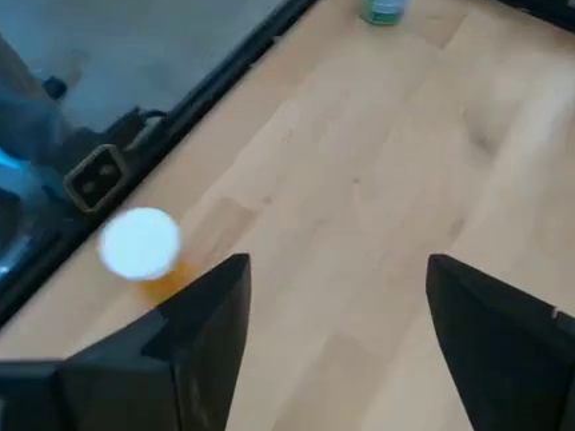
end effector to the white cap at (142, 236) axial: 13.8 cm
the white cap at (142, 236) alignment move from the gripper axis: left 10.1 cm, down 4.8 cm
